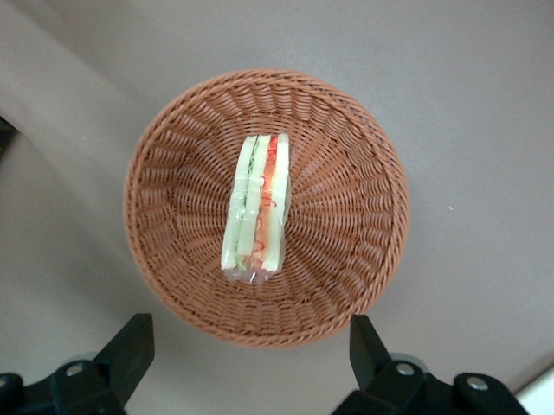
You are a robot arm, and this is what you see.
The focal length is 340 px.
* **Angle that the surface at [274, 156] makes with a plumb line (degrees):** 45°
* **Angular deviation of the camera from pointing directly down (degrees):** 12°
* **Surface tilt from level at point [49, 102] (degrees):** 0°
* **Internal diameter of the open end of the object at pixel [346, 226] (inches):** 10.7 in
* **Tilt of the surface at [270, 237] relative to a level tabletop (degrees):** 41°
